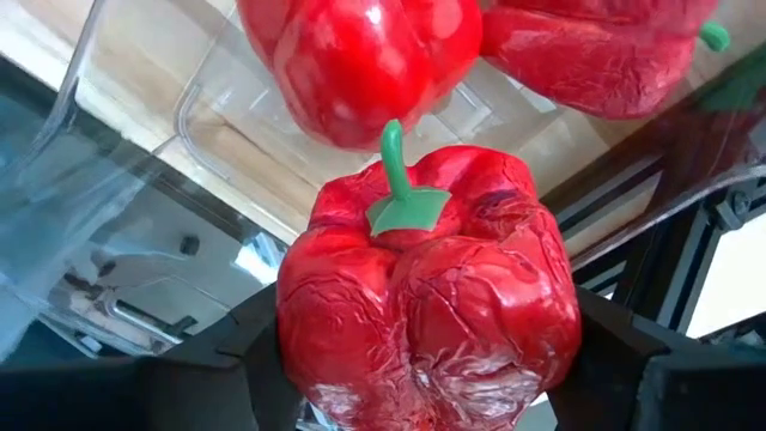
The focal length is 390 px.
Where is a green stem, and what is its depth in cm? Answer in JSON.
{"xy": [391, 155], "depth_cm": 9.1}
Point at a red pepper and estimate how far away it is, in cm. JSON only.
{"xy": [600, 53], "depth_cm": 12.7}
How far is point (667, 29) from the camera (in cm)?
11.9
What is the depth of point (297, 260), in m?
0.082
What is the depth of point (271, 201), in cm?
24.1
